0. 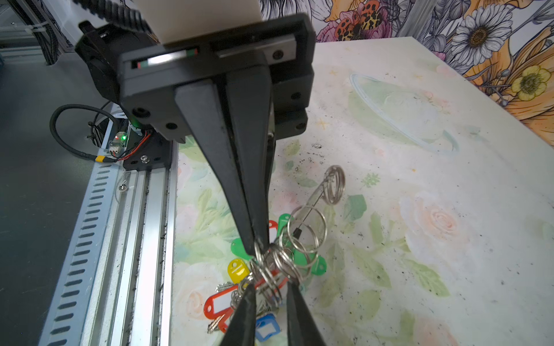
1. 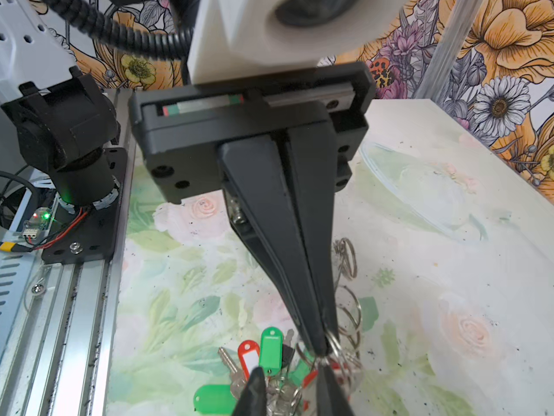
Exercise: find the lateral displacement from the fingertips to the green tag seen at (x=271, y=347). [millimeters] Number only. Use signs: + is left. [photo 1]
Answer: 17
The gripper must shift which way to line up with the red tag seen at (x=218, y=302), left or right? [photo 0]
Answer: left
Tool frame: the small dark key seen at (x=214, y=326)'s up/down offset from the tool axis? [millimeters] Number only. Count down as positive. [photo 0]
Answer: 138
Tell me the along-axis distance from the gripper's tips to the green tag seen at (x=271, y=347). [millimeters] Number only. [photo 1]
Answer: 141
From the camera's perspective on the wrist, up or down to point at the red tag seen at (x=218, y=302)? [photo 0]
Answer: down
